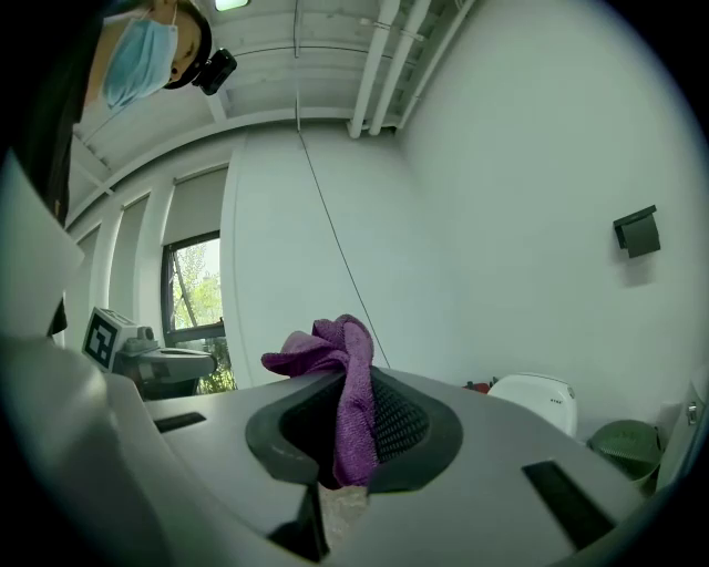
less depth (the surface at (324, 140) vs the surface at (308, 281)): surface at (308, 281)
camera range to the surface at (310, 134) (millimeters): 1153
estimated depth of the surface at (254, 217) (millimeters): 945
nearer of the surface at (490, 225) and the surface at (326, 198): surface at (490, 225)
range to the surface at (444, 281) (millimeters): 1145
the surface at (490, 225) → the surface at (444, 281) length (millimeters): 499
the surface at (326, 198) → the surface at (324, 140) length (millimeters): 673
